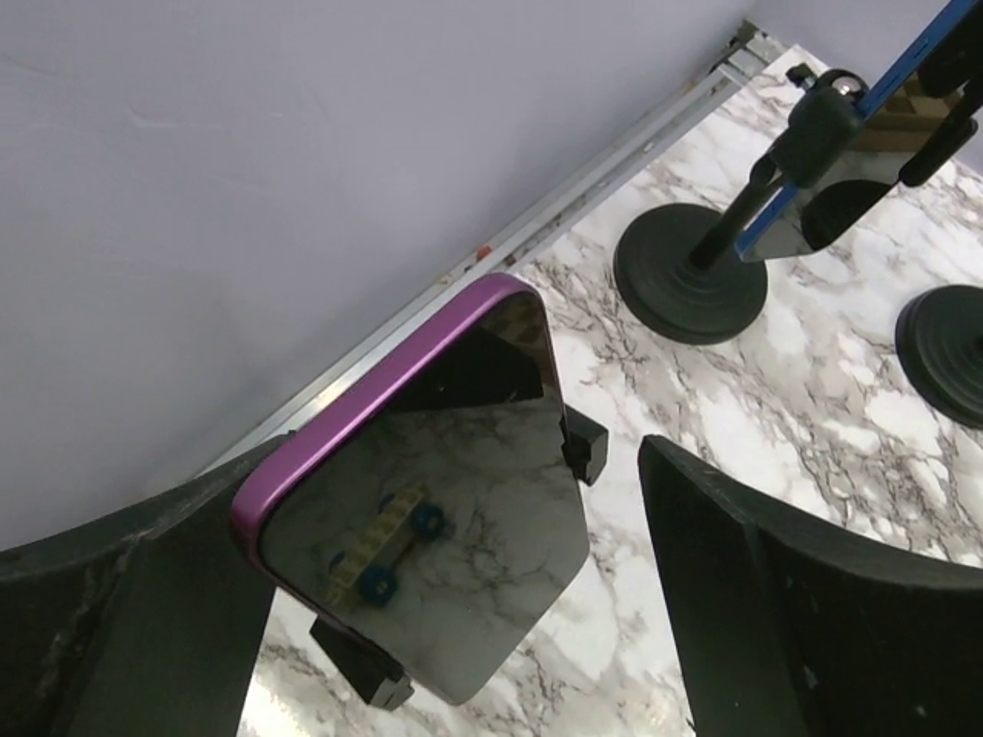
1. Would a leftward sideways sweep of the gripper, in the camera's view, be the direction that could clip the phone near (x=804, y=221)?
no
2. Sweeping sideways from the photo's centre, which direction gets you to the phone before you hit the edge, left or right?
right
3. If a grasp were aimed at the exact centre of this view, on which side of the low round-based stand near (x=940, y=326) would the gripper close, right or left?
left
